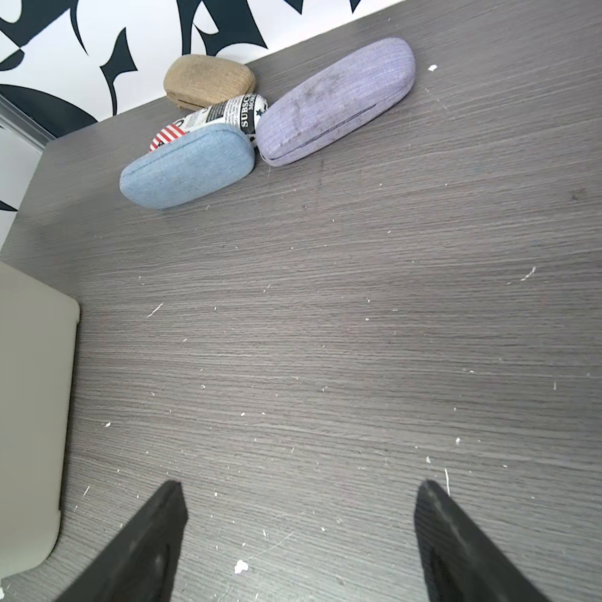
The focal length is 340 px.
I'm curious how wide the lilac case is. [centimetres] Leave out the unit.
6.1

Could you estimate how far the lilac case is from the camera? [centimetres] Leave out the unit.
30.3

